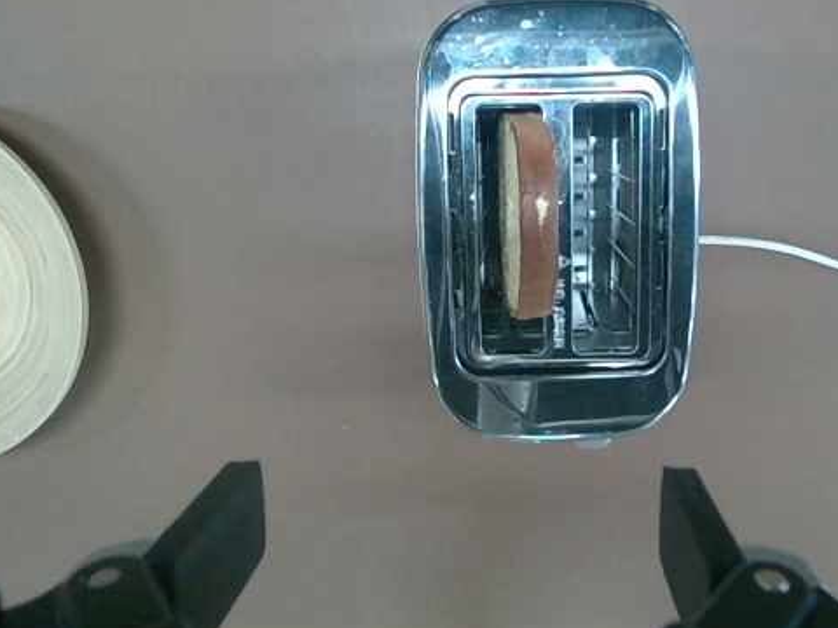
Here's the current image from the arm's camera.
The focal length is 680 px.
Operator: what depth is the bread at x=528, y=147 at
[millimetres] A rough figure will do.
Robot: 319
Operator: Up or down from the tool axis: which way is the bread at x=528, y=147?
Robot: up
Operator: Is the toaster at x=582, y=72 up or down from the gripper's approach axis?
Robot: up
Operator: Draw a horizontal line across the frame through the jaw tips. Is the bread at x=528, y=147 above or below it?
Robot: above
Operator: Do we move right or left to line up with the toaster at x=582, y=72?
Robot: right
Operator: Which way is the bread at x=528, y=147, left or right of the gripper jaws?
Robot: right
